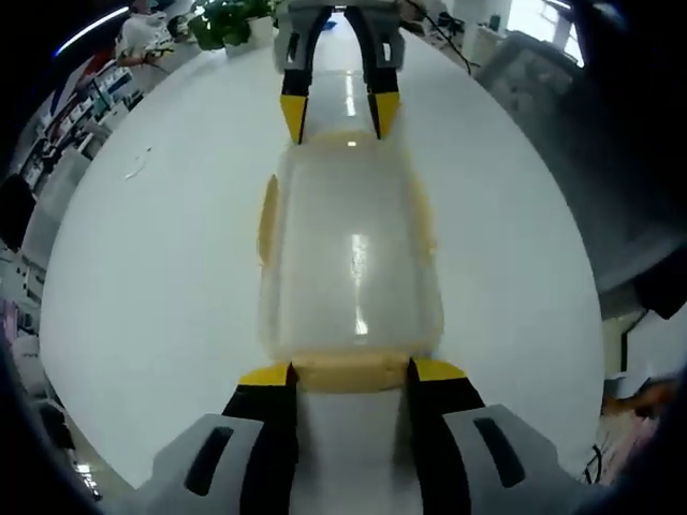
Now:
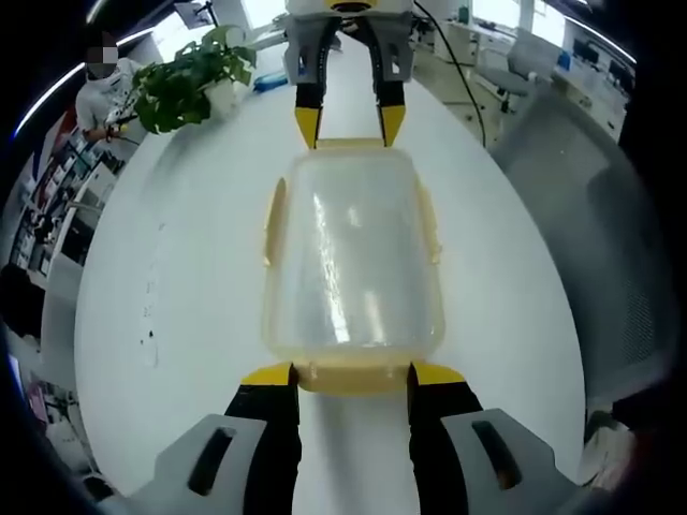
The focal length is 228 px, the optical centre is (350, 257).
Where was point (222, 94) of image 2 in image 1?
[263, 25]
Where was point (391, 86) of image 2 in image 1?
moved
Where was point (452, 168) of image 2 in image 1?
[430, 68]
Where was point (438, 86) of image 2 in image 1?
hidden
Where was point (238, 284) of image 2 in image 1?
[246, 99]
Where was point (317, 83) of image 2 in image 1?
moved
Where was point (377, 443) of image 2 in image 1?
[325, 177]
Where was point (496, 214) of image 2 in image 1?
[462, 89]
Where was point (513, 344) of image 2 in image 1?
[477, 144]
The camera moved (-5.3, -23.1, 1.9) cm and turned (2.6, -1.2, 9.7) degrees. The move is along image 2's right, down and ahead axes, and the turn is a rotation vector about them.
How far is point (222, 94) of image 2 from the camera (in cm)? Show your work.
Match in image 1: (263, 25)
Lens distortion: too large to triangulate
Estimated depth ≈ 39.8 cm
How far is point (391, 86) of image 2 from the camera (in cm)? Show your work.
Match in image 1: it moved, so can't triangulate
Estimated depth ≈ 14.6 cm
